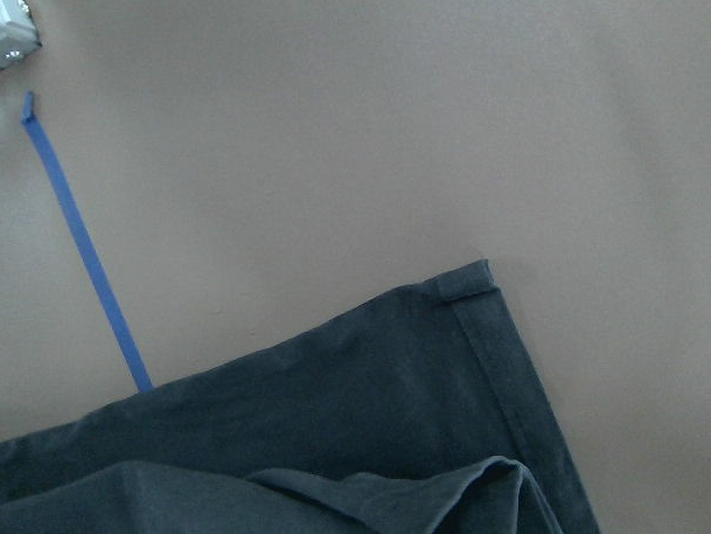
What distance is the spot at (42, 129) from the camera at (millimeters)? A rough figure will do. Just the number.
297
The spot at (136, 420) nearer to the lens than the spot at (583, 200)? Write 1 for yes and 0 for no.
0
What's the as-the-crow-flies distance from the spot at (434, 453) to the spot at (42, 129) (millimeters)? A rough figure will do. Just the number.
270
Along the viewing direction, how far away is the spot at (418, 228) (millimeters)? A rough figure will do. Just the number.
256
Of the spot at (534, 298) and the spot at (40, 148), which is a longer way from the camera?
spot at (40, 148)
